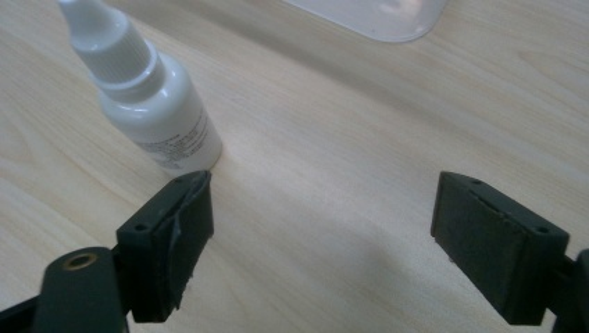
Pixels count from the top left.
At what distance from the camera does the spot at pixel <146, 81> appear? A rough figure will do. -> That's 8 cm.
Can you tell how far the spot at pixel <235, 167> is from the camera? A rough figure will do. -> I'd say 14 cm.
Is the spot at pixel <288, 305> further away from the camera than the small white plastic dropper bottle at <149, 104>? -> yes
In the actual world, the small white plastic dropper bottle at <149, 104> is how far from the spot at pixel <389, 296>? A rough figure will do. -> Roughly 11 cm.
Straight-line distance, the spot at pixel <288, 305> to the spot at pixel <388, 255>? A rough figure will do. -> Close to 5 cm.
